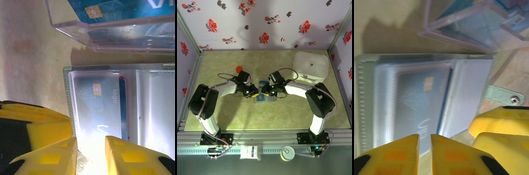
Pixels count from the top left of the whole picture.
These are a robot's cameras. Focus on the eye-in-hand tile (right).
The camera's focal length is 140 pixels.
**Question:** Check the distance from my fingertips to the card holder @ column 365, row 105. I need it in inches.
**Answer:** 1.7

